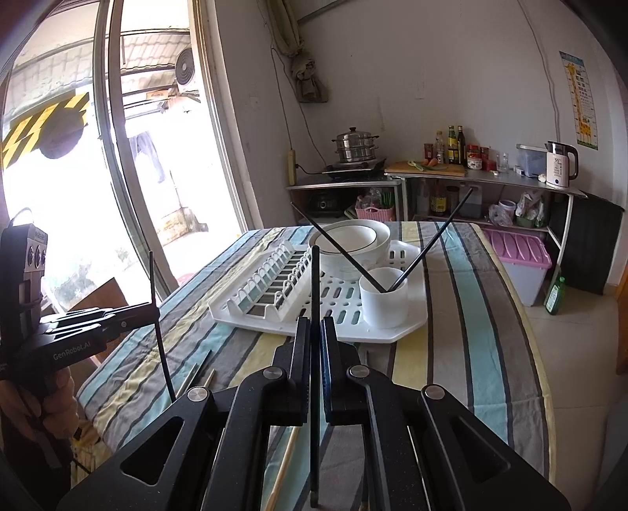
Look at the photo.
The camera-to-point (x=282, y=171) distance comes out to fifty-seven inches.
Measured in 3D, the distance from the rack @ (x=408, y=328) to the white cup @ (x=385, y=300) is two inches.
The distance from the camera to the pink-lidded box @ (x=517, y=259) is thirty-seven inches.
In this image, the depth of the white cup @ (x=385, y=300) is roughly twelve inches.
